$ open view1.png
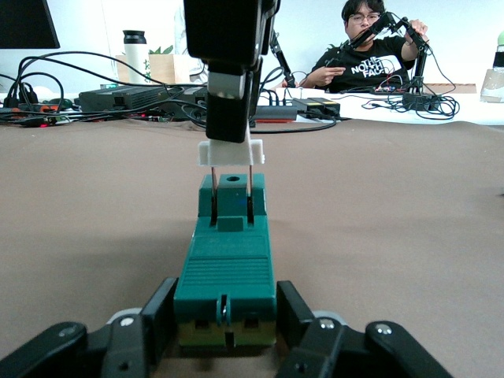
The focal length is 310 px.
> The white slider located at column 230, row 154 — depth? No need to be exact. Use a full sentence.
The depth of the white slider located at column 230, row 154 is 17 centimeters.
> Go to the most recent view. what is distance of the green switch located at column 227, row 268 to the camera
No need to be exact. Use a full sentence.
The image puts the green switch located at column 227, row 268 at a depth of 14 centimeters.
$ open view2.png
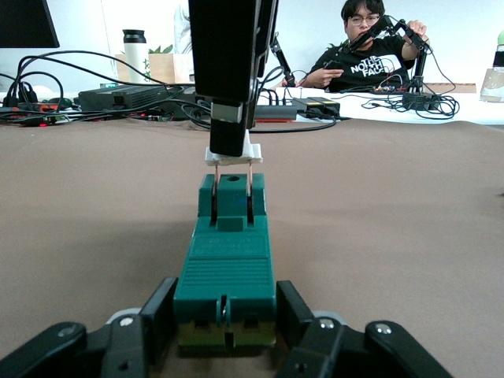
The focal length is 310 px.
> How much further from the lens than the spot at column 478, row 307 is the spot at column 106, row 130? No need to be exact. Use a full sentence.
In this image, the spot at column 106, row 130 is behind the spot at column 478, row 307 by roughly 41 centimeters.
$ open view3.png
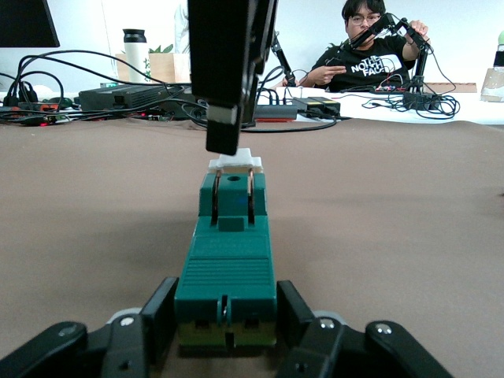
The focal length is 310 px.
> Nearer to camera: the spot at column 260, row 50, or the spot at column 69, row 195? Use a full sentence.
When the spot at column 260, row 50 and the spot at column 69, row 195 are compared by distance to the camera, the closer is the spot at column 260, row 50.
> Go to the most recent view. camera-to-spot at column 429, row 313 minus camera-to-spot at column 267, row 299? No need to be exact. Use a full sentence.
The extra depth of the spot at column 429, row 313 over the spot at column 267, row 299 is 3 centimeters.
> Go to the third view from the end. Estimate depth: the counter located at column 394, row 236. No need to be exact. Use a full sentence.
The counter located at column 394, row 236 lies at roughly 22 centimeters from the camera.
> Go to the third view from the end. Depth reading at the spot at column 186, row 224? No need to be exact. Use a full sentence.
The depth of the spot at column 186, row 224 is 24 centimeters.
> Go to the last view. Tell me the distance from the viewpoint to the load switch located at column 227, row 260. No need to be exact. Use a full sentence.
The estimated depth of the load switch located at column 227, row 260 from the camera is 15 centimeters.
